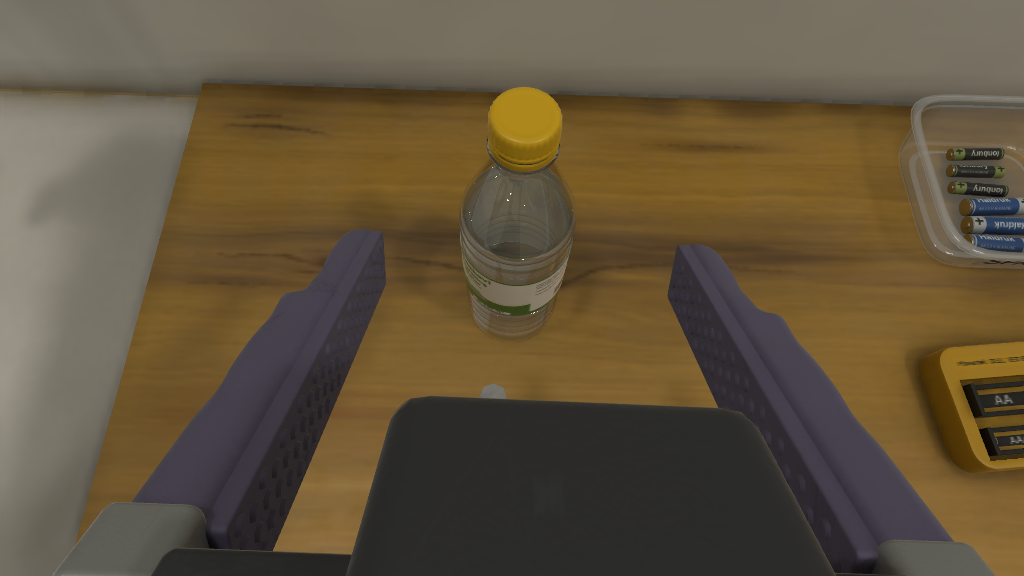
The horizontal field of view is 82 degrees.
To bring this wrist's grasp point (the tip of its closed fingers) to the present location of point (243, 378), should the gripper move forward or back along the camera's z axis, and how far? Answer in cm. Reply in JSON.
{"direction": "back", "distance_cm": 6.6}

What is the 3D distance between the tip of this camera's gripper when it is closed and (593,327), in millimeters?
279

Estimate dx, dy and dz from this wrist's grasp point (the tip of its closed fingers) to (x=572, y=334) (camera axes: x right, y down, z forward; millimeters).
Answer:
(40, 41, 269)

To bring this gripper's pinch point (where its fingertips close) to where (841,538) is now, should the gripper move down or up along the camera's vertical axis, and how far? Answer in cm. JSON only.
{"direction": "down", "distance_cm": 4.1}

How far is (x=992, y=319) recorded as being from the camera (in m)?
0.452

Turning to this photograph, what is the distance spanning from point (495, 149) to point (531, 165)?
0.017 metres

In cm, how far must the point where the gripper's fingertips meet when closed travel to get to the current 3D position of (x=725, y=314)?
5.8

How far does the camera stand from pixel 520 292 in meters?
0.339

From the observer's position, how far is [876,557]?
77mm

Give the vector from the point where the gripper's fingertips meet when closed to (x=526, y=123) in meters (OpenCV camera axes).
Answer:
(0.001, -0.061, 0.075)

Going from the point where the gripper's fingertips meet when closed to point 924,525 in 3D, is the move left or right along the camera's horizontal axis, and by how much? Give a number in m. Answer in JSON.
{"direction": "right", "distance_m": 0.051}

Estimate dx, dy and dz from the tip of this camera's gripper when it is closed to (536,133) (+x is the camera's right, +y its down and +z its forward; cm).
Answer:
(0.5, -5.6, 7.4)

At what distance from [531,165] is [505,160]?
0.037 feet

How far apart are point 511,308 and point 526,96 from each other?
14.7 cm

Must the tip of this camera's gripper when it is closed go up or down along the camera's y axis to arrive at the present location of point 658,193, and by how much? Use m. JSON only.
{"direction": "up", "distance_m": 0.071}

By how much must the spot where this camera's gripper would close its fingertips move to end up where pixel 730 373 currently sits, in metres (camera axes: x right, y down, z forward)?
(0.040, 0.024, -0.046)

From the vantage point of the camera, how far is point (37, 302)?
454 millimetres

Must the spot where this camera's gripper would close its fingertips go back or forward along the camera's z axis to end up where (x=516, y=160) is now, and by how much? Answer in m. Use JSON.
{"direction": "forward", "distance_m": 0.081}

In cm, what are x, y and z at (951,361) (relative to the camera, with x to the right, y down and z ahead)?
(30.5, 5.1, 41.2)

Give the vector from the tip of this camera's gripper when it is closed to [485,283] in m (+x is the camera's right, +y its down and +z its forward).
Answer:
(-0.020, 0.004, 0.171)
